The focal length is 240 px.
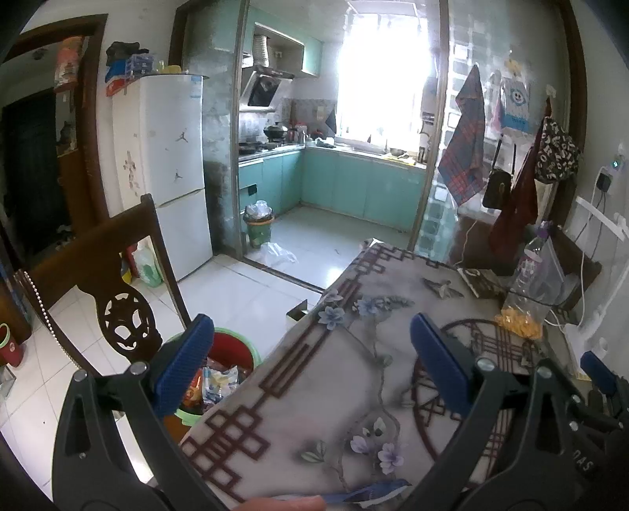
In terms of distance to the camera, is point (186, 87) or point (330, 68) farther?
point (330, 68)

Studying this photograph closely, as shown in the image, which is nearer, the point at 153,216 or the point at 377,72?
the point at 153,216

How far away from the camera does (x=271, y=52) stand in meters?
2.239

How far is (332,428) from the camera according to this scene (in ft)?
0.930

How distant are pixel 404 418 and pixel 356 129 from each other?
313.5cm

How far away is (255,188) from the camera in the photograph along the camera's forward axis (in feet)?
7.146

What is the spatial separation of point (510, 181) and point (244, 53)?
7.491ft

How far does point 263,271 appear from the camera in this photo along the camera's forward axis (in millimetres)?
1842

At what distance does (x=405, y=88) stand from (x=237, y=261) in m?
2.701

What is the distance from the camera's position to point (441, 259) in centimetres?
120.6

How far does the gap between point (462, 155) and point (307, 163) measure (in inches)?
86.22

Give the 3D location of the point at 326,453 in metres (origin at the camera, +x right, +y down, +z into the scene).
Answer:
(0.019, 0.291, 0.247)

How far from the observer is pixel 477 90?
70.1cm

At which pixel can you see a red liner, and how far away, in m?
(236, 356), 0.520 m

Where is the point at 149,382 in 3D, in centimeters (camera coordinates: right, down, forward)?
(-5.9, 4.9, 6.1)

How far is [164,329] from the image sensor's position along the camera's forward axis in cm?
123.6

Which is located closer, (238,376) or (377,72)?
(238,376)

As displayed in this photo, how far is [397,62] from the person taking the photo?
2187 millimetres

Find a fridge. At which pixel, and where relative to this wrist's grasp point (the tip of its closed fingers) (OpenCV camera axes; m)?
(173,169), offset (-0.902, -0.531, 1.189)

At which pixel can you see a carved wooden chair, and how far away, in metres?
(118, 307), 0.430 metres
